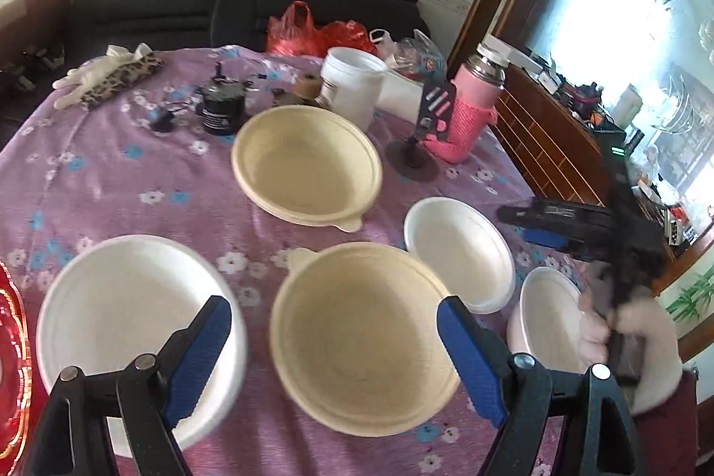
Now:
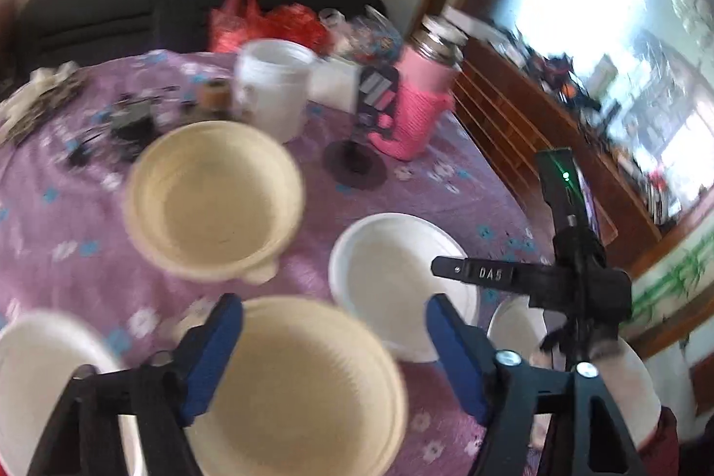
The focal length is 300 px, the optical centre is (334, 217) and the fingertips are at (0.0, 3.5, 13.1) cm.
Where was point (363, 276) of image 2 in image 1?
[427, 243]
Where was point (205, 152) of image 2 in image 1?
[297, 131]
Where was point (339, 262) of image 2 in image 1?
[409, 227]
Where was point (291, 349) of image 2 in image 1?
[372, 290]
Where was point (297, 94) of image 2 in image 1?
[372, 95]
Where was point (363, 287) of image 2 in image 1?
[427, 252]
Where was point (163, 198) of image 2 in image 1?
[257, 163]
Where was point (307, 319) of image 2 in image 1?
[388, 264]
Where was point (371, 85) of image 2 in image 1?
[432, 94]
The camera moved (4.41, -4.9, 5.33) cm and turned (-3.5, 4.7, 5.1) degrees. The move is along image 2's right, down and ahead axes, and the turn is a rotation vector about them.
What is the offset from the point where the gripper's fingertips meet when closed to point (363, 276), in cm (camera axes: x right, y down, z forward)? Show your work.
In image 1: (427, 243)
Lens distortion: small
Without the rotation = (427, 243) rotated by (3.5, -4.7, -5.1) degrees = (402, 217)
Shift in y = 217 - 276 = -59 px
Pixels from centre = 217 - 217 = 0 px
Depth = (focal length * move down - pixels from centre * move ahead) / shift = (300 * (-4.9) - 0 * 5.33) / (-59) = (-1470 - 0) / (-59) = -1470 / (-59) = 24.9 cm
Right of the camera = (x - centre x) * depth / focal length = (363 - 334) * 24.9 / 300 = 2.4 cm
Down from the camera = (y - centre y) * depth / focal length = (276 - 217) * 24.9 / 300 = 4.9 cm
Offset = (right, down, depth) - fingertips = (2.4, 4.9, 24.9) - (0.0, 3.5, 13.1) = (2.4, 1.4, 11.8) cm
Between the fingers? no
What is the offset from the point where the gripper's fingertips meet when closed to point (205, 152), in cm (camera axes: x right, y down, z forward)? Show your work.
In image 1: (297, 131)
Lens distortion: too large to triangulate
Depth by eye ≈ 26.0 cm
Right of the camera ≈ -12.2 cm
Down from the camera ≈ -6.1 cm
Offset = (right, down, depth) - fingertips = (-12.2, -6.1, 26.0) - (0.0, 3.5, 13.1) = (-12.2, -9.6, 12.9) cm
Between the fingers? no
